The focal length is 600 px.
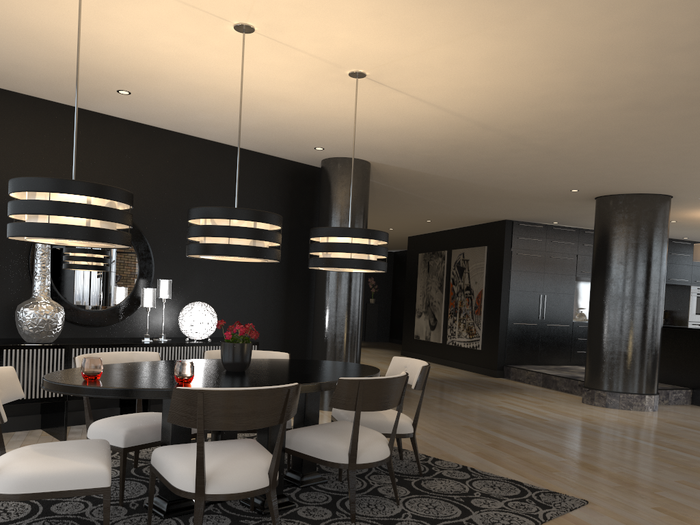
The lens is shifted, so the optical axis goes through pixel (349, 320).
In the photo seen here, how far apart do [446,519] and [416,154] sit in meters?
3.96

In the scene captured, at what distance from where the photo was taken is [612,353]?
7729mm

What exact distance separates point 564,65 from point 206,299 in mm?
3893

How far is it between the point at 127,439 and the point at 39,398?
1.61 metres

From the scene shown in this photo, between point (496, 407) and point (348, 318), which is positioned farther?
point (496, 407)

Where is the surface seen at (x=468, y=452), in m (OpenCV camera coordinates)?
(0.98, 1.10, 5.01)

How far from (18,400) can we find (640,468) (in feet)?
15.7

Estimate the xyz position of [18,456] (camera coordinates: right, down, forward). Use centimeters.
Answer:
(-151, 62, 275)

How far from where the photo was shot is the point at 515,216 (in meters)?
9.98

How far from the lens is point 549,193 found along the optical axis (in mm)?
7887

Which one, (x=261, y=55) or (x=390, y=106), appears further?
(x=390, y=106)

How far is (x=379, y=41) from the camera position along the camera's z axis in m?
3.53

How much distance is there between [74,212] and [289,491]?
2.05 metres

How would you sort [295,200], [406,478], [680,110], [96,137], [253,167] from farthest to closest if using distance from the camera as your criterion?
[295,200] → [253,167] → [96,137] → [680,110] → [406,478]

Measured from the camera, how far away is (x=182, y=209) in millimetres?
5848

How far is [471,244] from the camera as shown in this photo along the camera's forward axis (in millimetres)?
11349

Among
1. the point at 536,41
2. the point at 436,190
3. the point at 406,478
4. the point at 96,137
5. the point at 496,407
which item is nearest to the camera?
the point at 536,41

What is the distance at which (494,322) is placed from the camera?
10.6 m

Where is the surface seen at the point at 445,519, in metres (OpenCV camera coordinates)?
(0.54, 1.12, 3.39)

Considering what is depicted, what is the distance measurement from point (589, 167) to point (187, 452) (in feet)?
17.2

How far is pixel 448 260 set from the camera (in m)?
12.1

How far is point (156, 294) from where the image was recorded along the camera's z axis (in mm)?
5721

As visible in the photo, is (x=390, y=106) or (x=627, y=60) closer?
(x=627, y=60)
